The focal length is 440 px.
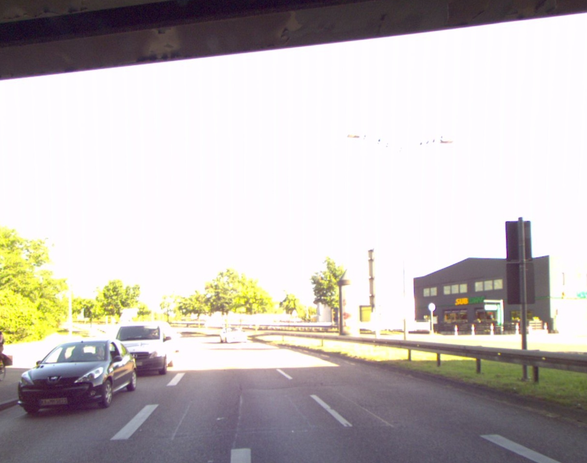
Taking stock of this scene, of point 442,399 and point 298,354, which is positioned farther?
point 298,354

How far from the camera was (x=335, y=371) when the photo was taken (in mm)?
14336

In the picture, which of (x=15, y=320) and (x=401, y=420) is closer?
(x=401, y=420)

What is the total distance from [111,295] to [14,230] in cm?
1426

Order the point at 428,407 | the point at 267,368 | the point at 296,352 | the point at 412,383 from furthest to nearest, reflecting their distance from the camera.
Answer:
1. the point at 296,352
2. the point at 267,368
3. the point at 412,383
4. the point at 428,407

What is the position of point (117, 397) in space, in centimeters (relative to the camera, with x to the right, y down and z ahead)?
(-393, 365, 914)

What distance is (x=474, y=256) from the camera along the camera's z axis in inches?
1998

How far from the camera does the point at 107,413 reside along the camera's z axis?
8.21 metres

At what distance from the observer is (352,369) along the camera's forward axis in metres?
14.7

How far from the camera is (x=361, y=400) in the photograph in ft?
29.3

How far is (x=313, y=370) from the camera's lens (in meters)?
14.8

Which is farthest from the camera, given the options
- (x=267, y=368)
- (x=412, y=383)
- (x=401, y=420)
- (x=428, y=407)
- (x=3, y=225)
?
(x=3, y=225)

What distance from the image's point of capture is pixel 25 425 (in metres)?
7.37

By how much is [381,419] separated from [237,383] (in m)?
5.90

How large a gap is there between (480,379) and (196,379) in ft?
26.7

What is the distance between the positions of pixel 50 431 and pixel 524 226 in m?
10.2

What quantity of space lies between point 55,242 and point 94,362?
5317 centimetres

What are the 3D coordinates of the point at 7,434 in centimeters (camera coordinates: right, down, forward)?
(-489, 341, 675)

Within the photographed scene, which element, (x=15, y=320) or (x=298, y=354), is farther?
(x=15, y=320)

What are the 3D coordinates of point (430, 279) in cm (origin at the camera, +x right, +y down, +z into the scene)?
(1692, 619, 5614)

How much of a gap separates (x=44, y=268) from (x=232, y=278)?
959 inches

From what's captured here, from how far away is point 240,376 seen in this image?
13.9 m

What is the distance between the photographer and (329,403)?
28.5 ft
